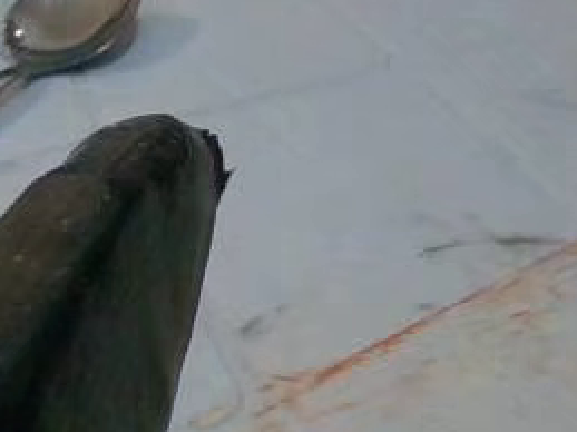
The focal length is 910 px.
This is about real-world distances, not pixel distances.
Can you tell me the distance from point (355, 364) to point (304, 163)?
79 millimetres

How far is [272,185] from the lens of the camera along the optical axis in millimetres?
251

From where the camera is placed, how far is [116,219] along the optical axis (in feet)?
0.252

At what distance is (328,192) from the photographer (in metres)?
0.250

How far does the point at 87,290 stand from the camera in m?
0.070

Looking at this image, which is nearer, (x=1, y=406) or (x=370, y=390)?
(x=1, y=406)

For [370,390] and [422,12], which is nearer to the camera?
[370,390]

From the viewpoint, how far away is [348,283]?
220mm

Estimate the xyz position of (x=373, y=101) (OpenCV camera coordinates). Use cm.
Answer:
(2.8, -3.8, 29.5)

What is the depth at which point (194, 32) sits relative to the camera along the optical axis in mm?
330

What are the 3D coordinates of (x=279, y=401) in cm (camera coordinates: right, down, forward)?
(-0.1, 3.7, 18.9)

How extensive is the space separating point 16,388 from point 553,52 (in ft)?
1.027

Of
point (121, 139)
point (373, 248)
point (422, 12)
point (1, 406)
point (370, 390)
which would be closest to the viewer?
point (1, 406)

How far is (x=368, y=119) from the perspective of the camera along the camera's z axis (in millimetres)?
285

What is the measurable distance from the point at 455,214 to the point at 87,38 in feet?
0.431

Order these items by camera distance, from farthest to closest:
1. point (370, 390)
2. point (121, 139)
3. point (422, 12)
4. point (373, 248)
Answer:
1. point (422, 12)
2. point (373, 248)
3. point (370, 390)
4. point (121, 139)

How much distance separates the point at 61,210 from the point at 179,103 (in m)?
0.213

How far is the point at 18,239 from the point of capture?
73mm

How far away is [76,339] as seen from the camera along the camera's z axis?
6.8 centimetres

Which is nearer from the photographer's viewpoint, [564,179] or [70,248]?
[70,248]

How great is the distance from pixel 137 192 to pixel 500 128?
0.733 feet

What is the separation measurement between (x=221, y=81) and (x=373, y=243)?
0.310 feet

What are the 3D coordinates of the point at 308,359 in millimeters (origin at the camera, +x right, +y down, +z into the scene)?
(5, 30, 198)
